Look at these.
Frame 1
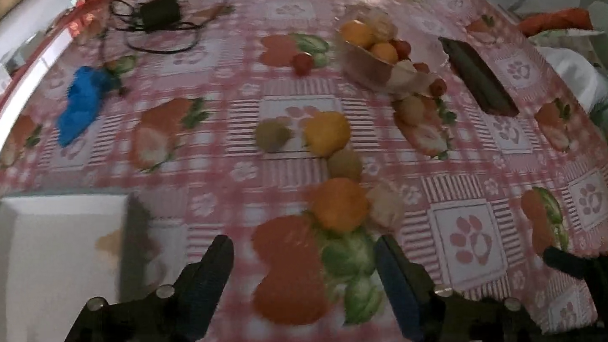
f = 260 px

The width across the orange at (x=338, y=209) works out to 3.7 centimeters.
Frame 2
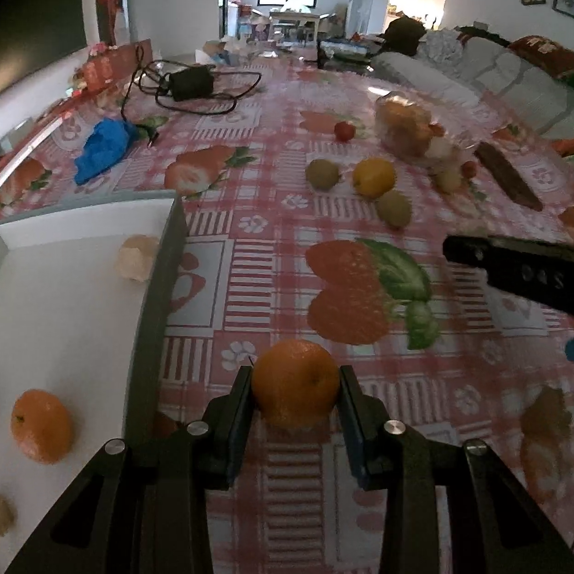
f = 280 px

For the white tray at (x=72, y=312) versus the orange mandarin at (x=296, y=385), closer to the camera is the orange mandarin.
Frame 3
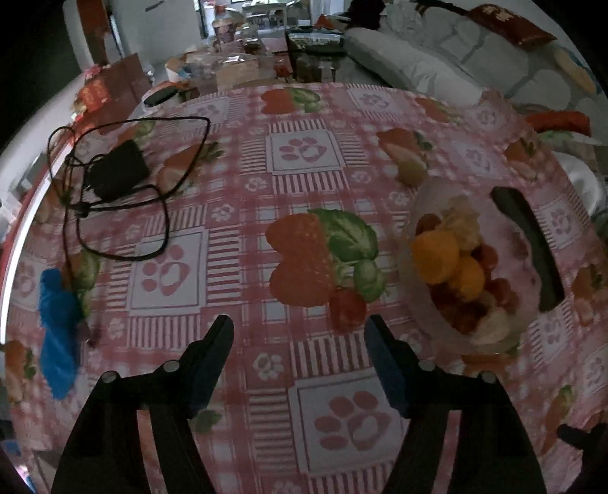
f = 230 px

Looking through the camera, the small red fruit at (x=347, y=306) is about 14.0 centimeters away.
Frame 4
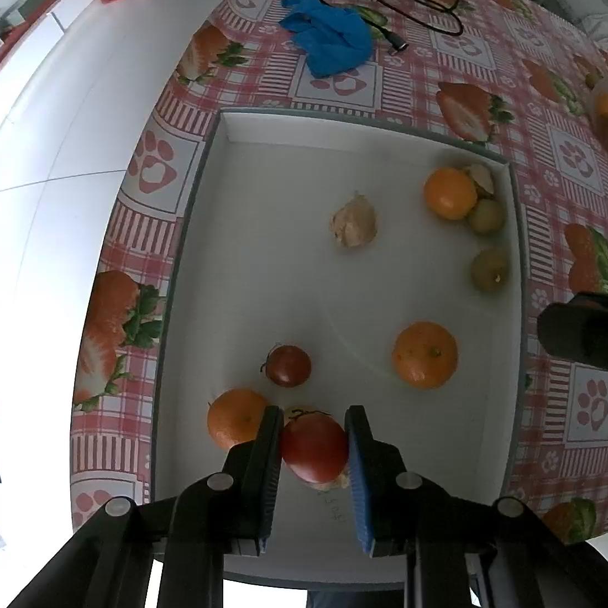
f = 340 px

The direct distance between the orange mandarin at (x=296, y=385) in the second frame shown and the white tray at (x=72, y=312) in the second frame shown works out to 14.6 centimeters.
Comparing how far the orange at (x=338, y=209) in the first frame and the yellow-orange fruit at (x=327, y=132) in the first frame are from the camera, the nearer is the orange.
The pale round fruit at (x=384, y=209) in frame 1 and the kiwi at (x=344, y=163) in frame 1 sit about 4.6 centimeters from each other.
